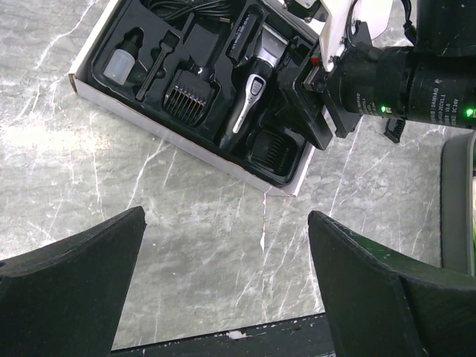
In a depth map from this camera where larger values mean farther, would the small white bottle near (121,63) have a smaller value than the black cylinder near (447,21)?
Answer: No
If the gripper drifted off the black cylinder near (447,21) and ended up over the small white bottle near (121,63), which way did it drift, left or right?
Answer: Left
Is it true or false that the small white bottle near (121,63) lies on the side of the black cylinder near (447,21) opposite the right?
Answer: True
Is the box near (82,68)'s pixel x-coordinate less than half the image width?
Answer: Yes
